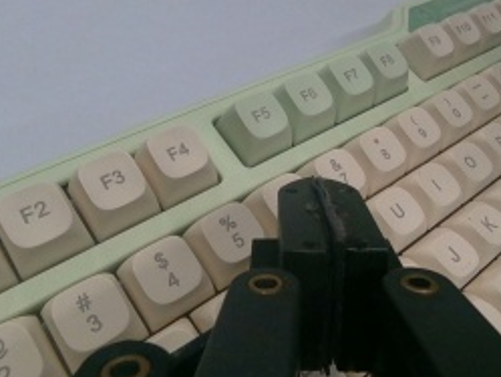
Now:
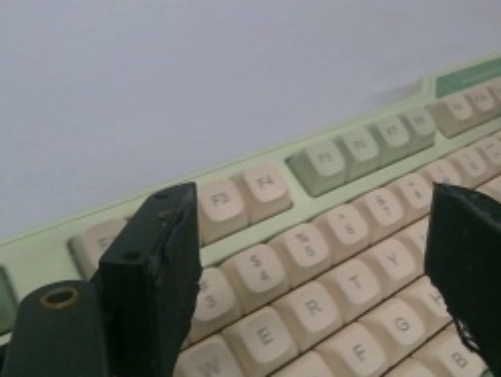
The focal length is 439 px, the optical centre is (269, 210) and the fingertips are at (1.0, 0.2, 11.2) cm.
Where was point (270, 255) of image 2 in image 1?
[182, 250]
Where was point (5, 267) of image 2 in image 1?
out of view
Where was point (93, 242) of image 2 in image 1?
out of view
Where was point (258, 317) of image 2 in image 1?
[169, 335]
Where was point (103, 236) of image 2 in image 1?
out of view
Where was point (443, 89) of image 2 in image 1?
[417, 21]
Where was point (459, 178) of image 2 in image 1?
[438, 129]
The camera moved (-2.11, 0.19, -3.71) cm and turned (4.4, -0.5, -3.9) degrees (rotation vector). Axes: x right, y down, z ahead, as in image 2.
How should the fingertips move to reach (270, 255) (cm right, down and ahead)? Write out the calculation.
Same point in image 1: (182, 250)
Lens distortion: small
With the camera's turn undone = (182, 250) rotated by (-4.4, 0.5, 3.9) degrees = (181, 278)
Disparity in x = 181 - 270 = -89 px
Pixels from centre = 181 - 269 = -88 px
Depth = (focal length * move right - pixels from centre * move ahead) / disparity = (439 * (-2.11) - (-88) * (-3.71)) / (-89) = (-926.29 - 326.48) / (-89) = -1252.77 / (-89) = 14.1 cm
Right of the camera = (x - centre x) * depth / focal length = (270 - 269) * 14.1 / 439 = 0.0 cm
Down from the camera = (y - centre y) * depth / focal length = (255 - 210) * 14.1 / 439 = 1.4 cm
Offset = (right, down, depth) - fingertips = (0.0, 1.4, 14.1) - (1.0, 0.2, 11.2) = (-1.0, 1.2, 2.9) cm
Between the fingers? no
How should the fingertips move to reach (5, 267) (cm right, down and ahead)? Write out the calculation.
Same point in image 1: out of view, so can't triangulate
Depth by eye ~ 12.5 cm
Right of the camera = (x - centre x) * depth / focal length = (5 - 269) * 12.5 / 439 = -7.5 cm
Down from the camera = (y - centre y) * depth / focal length = (267 - 210) * 12.5 / 439 = 1.6 cm
Offset = (right, down, depth) - fingertips = (-7.5, 1.6, 12.5) - (1.0, 0.2, 11.2) = (-8.5, 1.4, 1.3) cm
Between the fingers? no
